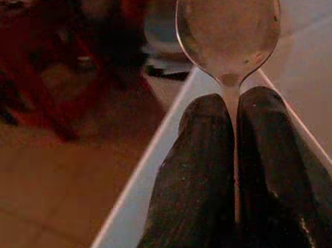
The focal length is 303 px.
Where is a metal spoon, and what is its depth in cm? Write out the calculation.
Pixel: (228, 22)
Endpoints: (177, 34), (279, 34)
Apparent span = 279 - 177 = 102 px
Physical span ≈ 4.1 cm
Depth = focal length * physical span / apparent span = 303 * 4.1 / 102 = 12.2 cm
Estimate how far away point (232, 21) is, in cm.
12.2
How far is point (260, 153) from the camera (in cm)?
6.4
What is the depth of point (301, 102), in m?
0.151
